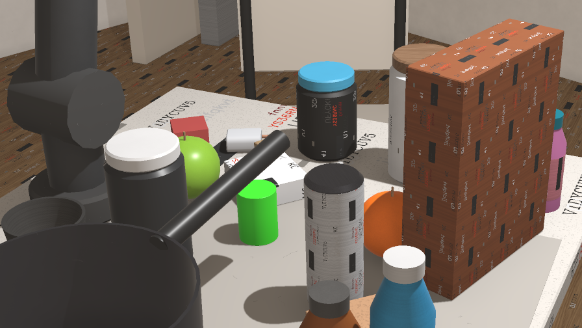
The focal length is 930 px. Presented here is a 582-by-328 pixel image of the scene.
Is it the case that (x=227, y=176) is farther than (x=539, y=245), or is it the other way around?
(x=539, y=245)

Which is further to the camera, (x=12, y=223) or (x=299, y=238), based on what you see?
(x=299, y=238)

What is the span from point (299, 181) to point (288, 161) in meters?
0.047

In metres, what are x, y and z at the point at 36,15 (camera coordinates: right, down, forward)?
(-0.263, -0.152, 0.956)

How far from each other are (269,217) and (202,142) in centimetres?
14.2

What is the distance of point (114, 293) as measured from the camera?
81.9cm

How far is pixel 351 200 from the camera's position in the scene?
0.802m

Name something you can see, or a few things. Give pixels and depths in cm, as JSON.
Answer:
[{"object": "box", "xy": [479, 150], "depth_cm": 82.3}, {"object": "can", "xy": [334, 226], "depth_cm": 80.9}, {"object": "cylinder", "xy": [258, 213], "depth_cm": 95.0}, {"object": "jar", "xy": [327, 110], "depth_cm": 110.0}]

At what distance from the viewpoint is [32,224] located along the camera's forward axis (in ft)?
2.958

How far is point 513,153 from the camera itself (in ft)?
2.869

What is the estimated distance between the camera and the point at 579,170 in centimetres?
109.6

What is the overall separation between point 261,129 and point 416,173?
373 mm

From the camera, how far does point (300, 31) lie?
2308mm

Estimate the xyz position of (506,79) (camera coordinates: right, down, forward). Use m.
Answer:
(0.192, -0.075, 0.823)

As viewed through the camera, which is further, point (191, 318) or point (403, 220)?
point (403, 220)

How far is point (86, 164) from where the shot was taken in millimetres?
1005

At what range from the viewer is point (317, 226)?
0.815 metres

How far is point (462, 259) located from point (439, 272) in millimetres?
25
